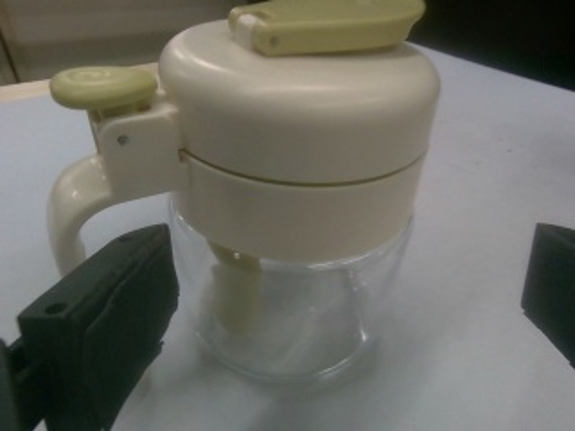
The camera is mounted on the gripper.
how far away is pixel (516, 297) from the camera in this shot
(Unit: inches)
7.6 inches.
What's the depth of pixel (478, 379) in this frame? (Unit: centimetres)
15.7 centimetres.
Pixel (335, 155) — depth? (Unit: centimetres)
9.4 centimetres.
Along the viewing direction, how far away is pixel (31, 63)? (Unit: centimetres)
127.4 centimetres.
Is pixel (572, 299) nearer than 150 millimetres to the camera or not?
Yep.
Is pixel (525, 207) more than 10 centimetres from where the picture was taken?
Yep.
